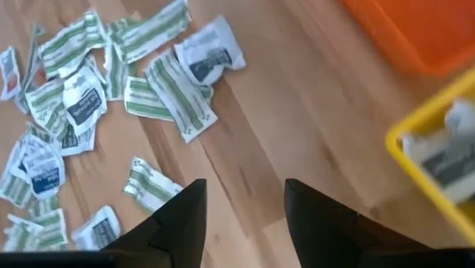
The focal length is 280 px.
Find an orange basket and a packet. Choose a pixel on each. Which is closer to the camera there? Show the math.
Orange basket: pixel (427, 23), depth: about 18.5 cm
Packet: pixel (209, 52), depth: about 23.8 cm
Depths: 18.5 < 23.8
Closer: orange basket
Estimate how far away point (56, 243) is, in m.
0.273
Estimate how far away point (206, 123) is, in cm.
23.4
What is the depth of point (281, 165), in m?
0.212
